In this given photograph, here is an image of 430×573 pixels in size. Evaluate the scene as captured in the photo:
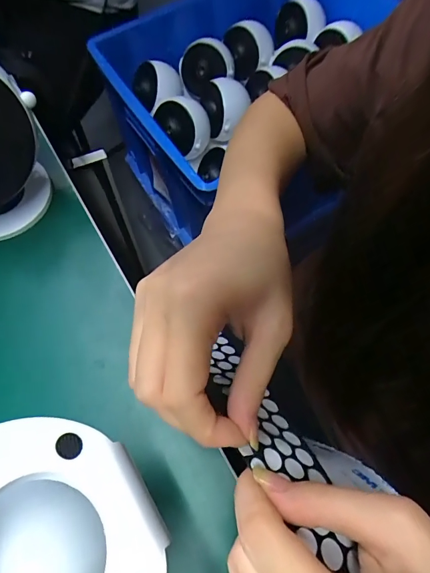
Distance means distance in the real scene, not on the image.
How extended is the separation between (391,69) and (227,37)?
0.67m

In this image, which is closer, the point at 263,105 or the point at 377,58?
the point at 377,58

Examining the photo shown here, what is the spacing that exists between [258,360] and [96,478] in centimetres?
7.7

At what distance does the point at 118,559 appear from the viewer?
0.13 m

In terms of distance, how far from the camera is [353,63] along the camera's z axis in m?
0.25

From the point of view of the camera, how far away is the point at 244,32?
2.603ft

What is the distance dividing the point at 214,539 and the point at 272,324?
0.16 metres

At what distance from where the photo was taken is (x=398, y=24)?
0.22 m

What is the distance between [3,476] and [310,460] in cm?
12.4

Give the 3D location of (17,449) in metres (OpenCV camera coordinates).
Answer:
(-0.069, 0.057, 0.130)

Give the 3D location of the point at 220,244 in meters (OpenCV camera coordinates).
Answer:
(0.002, -0.018, 0.161)

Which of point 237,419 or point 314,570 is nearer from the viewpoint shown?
point 314,570

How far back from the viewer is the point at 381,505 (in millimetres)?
129

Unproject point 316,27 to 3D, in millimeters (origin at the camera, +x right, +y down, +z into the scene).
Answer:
(214, -547, 791)

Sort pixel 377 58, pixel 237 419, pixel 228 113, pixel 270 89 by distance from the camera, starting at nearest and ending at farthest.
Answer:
pixel 237 419 < pixel 377 58 < pixel 270 89 < pixel 228 113

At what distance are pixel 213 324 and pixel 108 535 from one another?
8.2 cm

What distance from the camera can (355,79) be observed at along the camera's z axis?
9.73 inches

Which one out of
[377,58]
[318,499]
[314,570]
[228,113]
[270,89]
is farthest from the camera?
[228,113]

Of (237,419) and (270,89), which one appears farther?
(270,89)

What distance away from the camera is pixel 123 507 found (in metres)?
0.14

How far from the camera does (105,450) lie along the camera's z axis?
0.15 m

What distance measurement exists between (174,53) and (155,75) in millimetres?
82

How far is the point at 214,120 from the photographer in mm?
707
